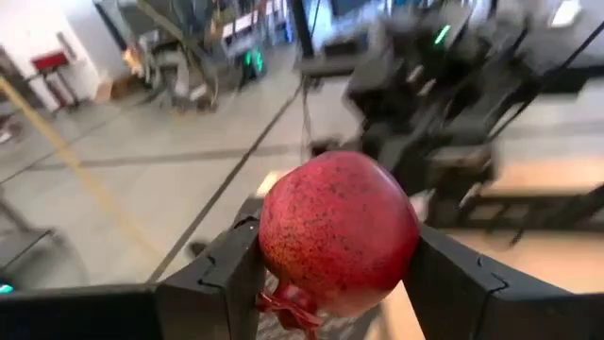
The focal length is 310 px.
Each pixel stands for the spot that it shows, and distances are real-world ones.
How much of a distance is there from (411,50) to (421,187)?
132 millimetres

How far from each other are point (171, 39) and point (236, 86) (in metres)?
1.108

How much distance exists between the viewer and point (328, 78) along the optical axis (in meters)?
0.944

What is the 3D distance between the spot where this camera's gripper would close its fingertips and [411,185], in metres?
0.177

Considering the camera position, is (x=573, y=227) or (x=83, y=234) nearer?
(x=573, y=227)

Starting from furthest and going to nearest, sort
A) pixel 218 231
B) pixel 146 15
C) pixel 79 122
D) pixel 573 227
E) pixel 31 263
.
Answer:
pixel 79 122, pixel 146 15, pixel 31 263, pixel 218 231, pixel 573 227

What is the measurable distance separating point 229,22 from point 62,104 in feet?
10.690

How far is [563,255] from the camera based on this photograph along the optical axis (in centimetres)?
39.1

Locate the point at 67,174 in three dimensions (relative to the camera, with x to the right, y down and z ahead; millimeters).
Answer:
(-2888, 15, 3683)

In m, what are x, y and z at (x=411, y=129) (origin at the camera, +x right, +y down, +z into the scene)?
(0.094, -0.038, 0.269)

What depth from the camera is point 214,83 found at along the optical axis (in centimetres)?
460.5

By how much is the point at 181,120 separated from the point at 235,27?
159.9cm

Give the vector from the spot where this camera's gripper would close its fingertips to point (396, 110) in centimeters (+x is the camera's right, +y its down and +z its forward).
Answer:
(7.4, -7.5, 16.8)

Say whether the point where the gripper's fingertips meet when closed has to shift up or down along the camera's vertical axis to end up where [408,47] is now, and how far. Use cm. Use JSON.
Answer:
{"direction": "up", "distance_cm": 13.9}

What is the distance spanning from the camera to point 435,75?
0.296 metres

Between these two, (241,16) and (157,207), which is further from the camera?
(241,16)

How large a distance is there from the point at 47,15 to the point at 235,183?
4319 mm

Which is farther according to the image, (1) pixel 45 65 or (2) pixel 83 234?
(1) pixel 45 65

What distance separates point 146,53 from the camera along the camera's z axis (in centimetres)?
431.1

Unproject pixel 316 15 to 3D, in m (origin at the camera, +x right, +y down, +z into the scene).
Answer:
(0.036, -0.462, 0.894)

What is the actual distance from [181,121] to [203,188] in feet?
7.059

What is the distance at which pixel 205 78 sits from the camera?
453.7cm

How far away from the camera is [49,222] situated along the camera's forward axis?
2778 millimetres

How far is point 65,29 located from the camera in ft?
14.797

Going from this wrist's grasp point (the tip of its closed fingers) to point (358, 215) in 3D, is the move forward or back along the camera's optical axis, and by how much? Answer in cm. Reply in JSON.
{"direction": "back", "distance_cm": 3.0}

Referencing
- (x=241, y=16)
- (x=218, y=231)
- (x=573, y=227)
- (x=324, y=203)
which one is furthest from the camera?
(x=241, y=16)

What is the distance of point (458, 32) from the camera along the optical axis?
0.927 feet
